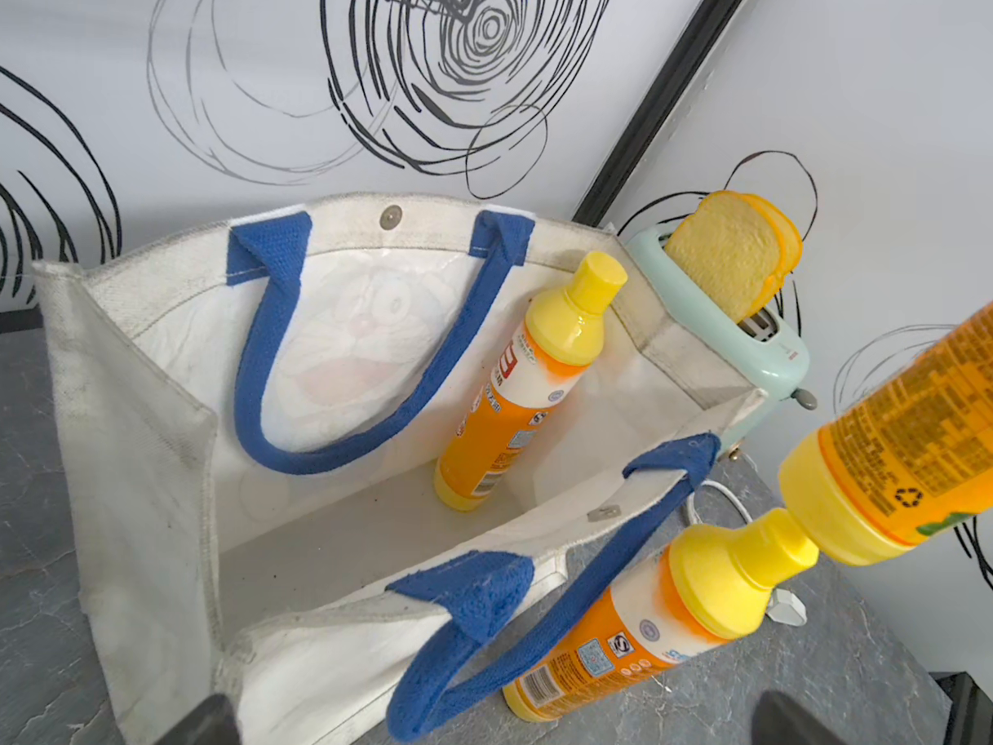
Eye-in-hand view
Since the yellow squat bottle seen at (556, 343) won't move, the bag seen at (180, 405) must go to the right in the image to meet it.
the depth move for the bag seen at (180, 405) to reach the yellow squat bottle seen at (556, 343), relative to the camera, is farther
The vertical direction in the image that takes the gripper away from the bag seen at (180, 405) is down.
